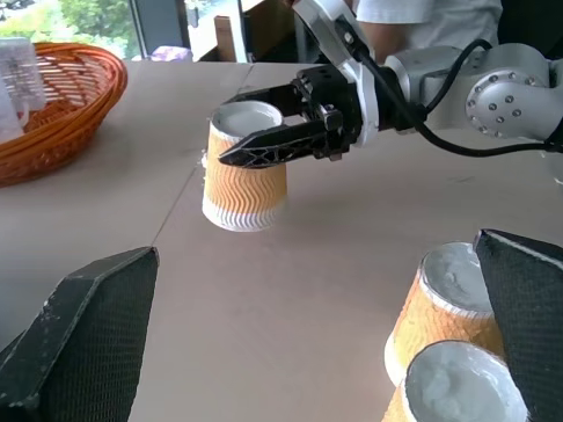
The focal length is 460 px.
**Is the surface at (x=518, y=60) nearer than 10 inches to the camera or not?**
No.

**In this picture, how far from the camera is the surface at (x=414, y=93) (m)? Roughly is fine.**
0.32 meters, roughly.

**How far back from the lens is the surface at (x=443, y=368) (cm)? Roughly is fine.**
20 centimeters, roughly.

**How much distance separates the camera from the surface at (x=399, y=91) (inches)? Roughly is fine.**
Around 12 inches.

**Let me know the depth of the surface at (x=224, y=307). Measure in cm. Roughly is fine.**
I'd estimate 33 centimeters.

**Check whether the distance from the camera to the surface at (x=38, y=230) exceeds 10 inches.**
Yes.

